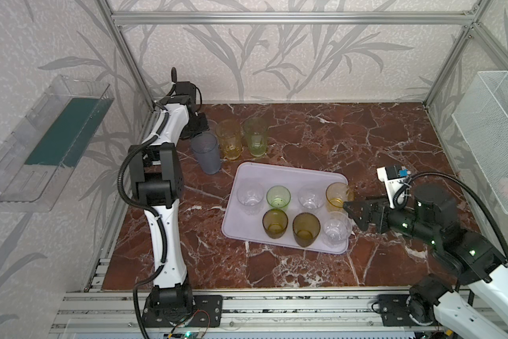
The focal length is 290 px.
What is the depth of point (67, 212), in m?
0.799
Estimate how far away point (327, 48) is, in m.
1.089
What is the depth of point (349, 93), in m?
1.258
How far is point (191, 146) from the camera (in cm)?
92.4
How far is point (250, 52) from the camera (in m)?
1.101
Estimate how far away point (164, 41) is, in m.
1.054
